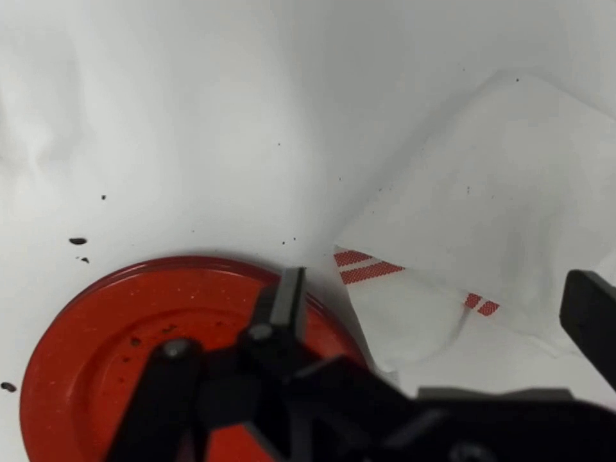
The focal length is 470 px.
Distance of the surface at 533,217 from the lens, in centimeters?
32.7 centimeters
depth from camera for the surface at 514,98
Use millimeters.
311 millimeters
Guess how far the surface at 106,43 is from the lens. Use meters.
0.318 meters
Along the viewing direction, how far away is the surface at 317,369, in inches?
3.8 inches
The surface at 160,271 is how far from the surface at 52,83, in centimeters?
14.3 centimeters
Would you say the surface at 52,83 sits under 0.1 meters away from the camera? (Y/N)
N
